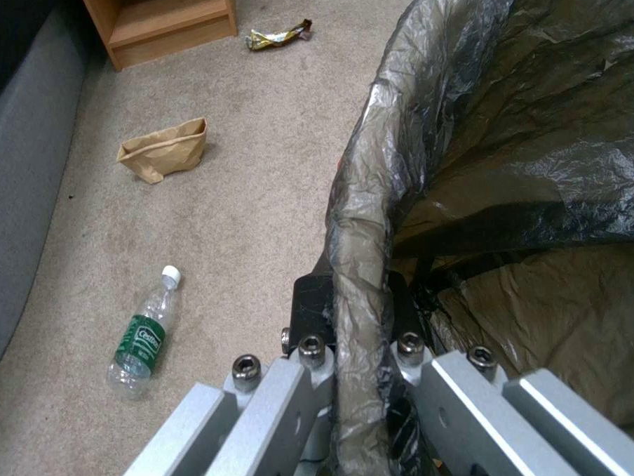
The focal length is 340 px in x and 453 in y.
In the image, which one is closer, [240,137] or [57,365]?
[57,365]

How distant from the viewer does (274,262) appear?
61.5 centimetres

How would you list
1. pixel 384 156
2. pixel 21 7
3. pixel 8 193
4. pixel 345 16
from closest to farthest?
pixel 384 156, pixel 8 193, pixel 21 7, pixel 345 16

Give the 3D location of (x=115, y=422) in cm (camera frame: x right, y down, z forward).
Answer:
(-30.0, 20.6, 50.7)

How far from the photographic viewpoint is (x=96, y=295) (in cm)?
62.0

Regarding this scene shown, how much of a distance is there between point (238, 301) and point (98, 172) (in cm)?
46.0

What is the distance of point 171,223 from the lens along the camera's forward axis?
0.684 metres

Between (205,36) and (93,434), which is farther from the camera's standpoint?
(205,36)

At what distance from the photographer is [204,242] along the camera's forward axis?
653mm

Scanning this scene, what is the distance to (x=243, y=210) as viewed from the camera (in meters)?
0.681

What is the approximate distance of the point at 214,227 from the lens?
26.31 inches

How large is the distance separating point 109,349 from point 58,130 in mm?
482

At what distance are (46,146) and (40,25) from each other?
0.227 meters

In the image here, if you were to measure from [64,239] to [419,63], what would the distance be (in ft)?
2.589

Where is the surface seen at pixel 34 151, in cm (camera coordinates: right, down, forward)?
(-59.1, -13.6, 71.3)

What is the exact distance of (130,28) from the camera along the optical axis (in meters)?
0.979

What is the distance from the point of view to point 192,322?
57.5 centimetres

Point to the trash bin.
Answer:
(472, 123)
